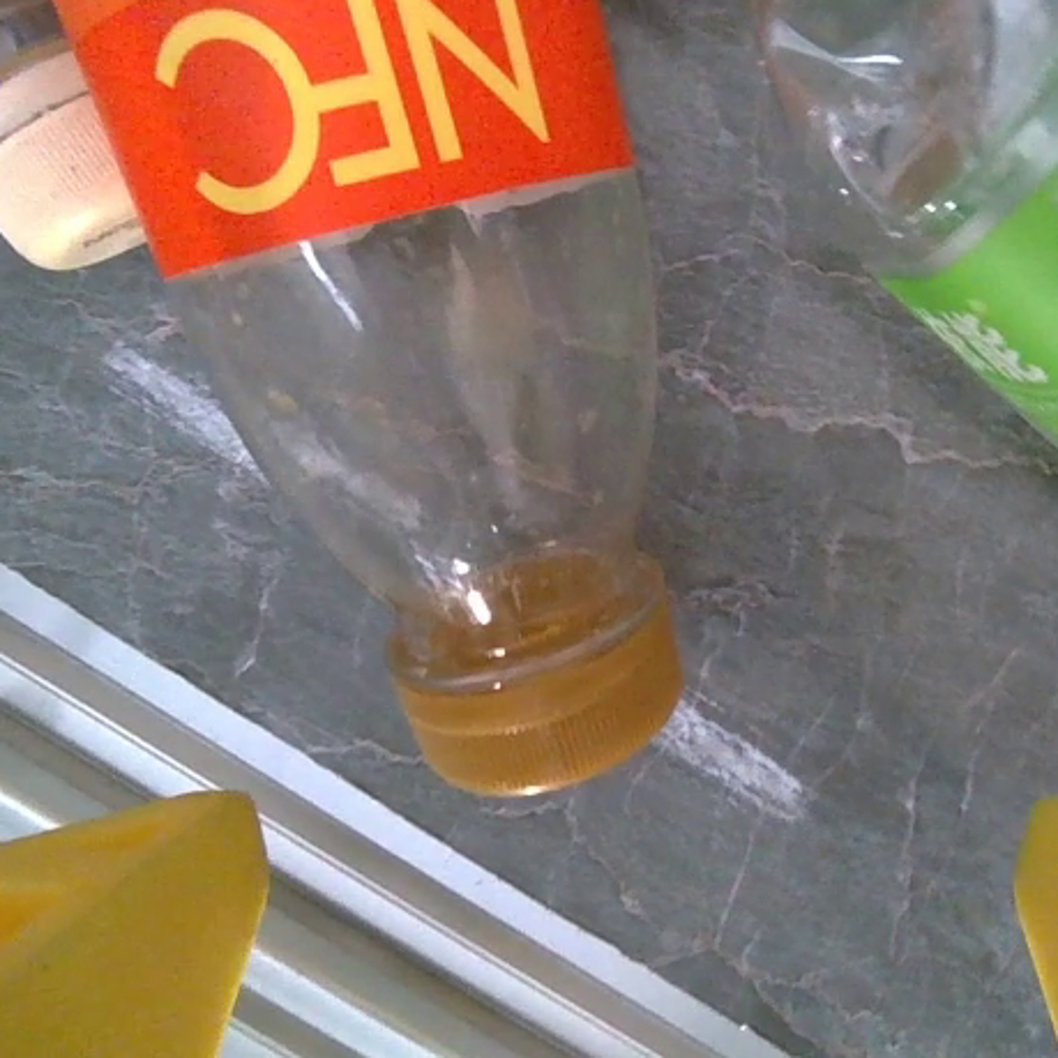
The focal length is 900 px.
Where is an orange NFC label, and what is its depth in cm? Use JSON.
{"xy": [293, 95], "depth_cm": 8.1}
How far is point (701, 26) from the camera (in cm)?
13.2
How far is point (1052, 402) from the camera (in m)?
0.102
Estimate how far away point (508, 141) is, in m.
0.088
